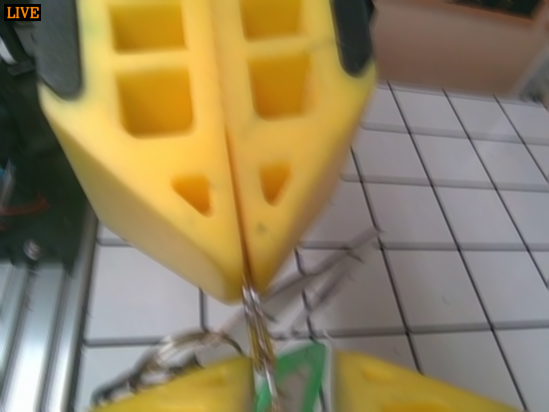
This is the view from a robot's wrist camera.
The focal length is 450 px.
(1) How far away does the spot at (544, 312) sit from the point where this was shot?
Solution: 19.3 inches
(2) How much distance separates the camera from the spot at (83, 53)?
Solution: 2.6 inches
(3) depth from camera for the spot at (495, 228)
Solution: 21.9 inches
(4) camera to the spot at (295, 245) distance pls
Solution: 3.0 inches
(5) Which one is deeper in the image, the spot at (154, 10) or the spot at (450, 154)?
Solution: The spot at (450, 154)
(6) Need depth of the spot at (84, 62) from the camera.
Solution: 2.6 inches
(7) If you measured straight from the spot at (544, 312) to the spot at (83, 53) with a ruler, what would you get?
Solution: 21.9 inches
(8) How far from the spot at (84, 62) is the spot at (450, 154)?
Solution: 24.9 inches
